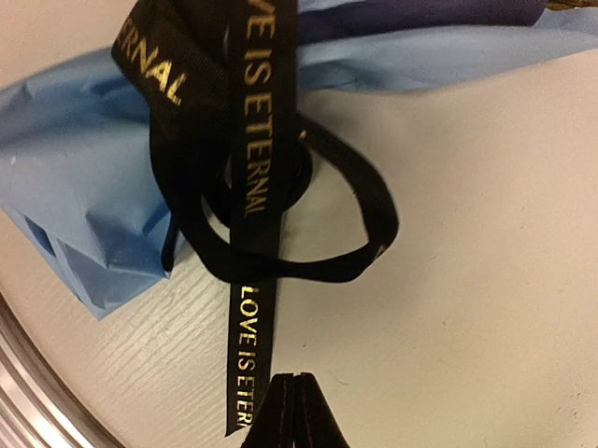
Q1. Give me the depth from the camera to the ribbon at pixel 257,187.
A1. 13.0 centimetres

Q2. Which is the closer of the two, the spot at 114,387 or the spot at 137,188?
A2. the spot at 137,188

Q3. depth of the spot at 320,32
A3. 11.3 centimetres

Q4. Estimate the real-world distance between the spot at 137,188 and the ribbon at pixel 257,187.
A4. 4.9 centimetres

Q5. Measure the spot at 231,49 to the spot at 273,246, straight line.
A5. 9.4 centimetres

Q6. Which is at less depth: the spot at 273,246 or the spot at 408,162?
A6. the spot at 273,246

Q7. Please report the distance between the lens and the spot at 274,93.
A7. 10.5 centimetres

